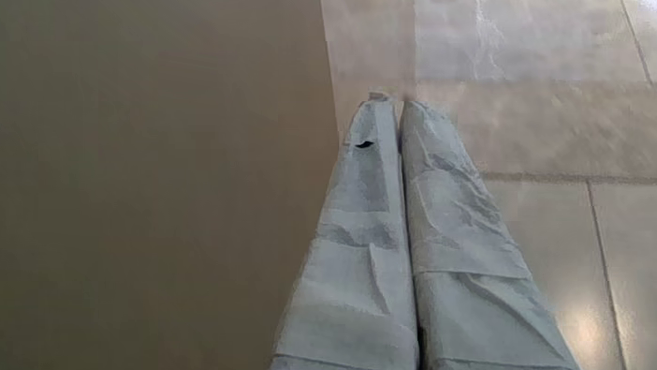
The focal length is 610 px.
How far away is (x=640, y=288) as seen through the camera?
0.870 metres

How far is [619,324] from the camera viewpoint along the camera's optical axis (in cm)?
83.8

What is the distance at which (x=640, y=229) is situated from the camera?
36.73 inches

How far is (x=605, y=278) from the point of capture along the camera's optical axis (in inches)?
34.81

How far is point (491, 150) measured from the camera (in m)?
1.074

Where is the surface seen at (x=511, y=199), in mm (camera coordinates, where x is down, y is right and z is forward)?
(23, 300, 1000)

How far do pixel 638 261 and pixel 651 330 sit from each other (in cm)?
11.1

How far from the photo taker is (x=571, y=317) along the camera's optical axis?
855 mm

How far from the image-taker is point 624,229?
3.071ft

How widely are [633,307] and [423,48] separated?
26.54 inches

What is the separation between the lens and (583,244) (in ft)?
3.037

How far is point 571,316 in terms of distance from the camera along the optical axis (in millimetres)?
855

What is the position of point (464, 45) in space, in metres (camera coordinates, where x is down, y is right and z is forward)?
(-0.297, 0.289, 1.280)

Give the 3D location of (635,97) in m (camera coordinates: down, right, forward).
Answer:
(-0.163, 0.575, 1.124)
